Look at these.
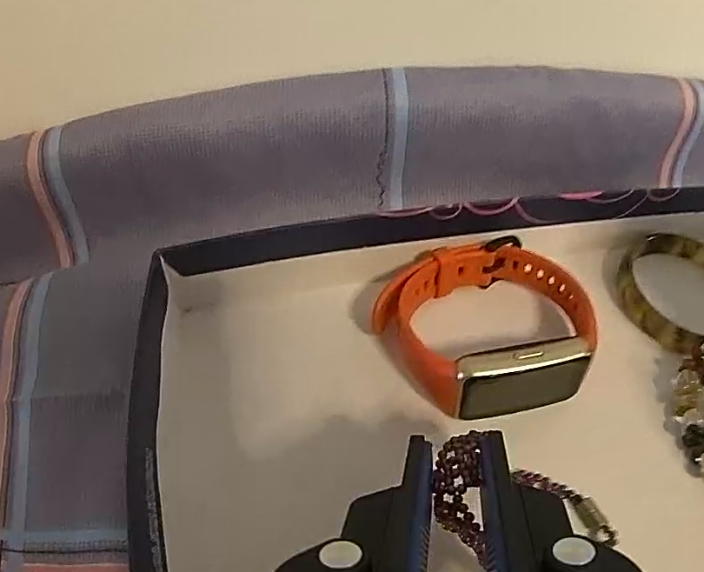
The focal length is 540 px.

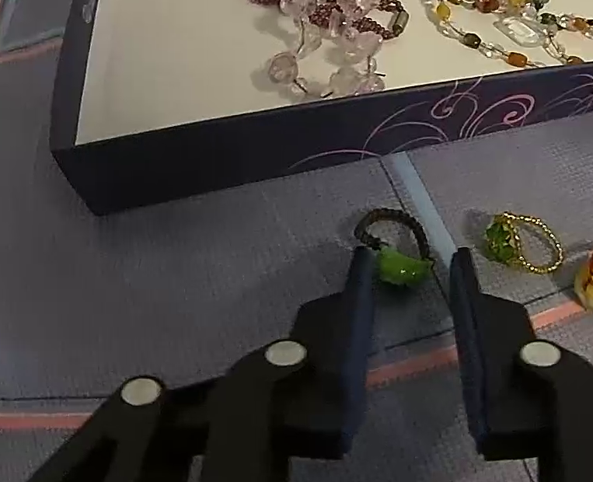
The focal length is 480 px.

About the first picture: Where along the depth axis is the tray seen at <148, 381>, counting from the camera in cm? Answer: approximately 14.7 centimetres
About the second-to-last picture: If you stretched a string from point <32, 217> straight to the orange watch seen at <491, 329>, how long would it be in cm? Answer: approximately 21.8 centimetres
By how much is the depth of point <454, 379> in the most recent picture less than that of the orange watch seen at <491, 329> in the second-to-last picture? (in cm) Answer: 6.3 centimetres
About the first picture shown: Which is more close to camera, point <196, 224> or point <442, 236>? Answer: point <442, 236>
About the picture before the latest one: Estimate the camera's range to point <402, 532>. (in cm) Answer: approximately 8.5 centimetres
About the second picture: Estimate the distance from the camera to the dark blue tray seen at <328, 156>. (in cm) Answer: approximately 14.2 centimetres
